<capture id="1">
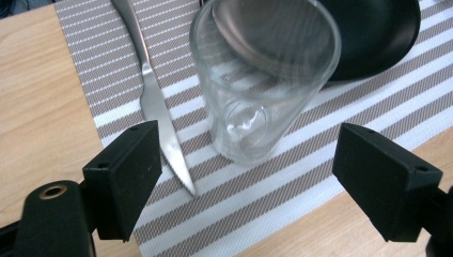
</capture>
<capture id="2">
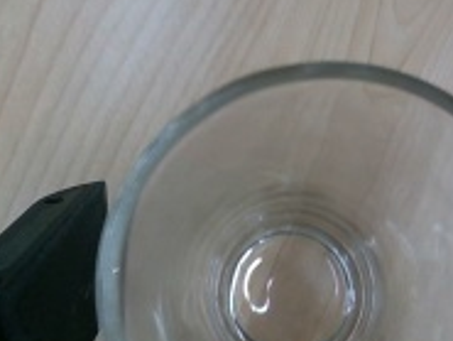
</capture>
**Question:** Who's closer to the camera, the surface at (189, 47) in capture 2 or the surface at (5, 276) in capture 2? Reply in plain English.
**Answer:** Comparing how far the surface at (189, 47) in capture 2 and the surface at (5, 276) in capture 2 are from the camera, the nearer is the surface at (5, 276) in capture 2.

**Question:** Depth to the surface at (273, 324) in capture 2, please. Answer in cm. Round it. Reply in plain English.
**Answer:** The distance from the camera to the surface at (273, 324) in capture 2 is 17 centimetres.

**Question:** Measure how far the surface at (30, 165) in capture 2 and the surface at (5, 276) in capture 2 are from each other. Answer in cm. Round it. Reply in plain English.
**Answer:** The Euclidean distance from the surface at (30, 165) in capture 2 to the surface at (5, 276) in capture 2 measures 13 centimetres.

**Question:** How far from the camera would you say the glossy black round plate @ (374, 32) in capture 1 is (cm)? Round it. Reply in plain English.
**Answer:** The camera sees the glossy black round plate @ (374, 32) in capture 1 at a depth of 22 centimetres.

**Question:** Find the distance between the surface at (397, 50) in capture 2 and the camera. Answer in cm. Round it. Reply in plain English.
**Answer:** Relative to the camera, the surface at (397, 50) in capture 2 sits at a depth of 19 centimetres.

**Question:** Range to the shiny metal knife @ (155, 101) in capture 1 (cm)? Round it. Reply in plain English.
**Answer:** The shiny metal knife @ (155, 101) in capture 1 is at a depth of 20 centimetres.

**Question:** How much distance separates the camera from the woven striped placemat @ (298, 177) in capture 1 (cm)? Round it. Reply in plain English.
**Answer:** Relative to the camera, the woven striped placemat @ (298, 177) in capture 1 sits at a depth of 18 centimetres.

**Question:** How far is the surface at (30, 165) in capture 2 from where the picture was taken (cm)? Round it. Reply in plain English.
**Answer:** Along the camera's viewing axis, the surface at (30, 165) in capture 2 is 19 centimetres out.

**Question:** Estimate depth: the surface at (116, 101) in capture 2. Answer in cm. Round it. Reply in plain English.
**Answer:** The image puts the surface at (116, 101) in capture 2 at a depth of 19 centimetres.

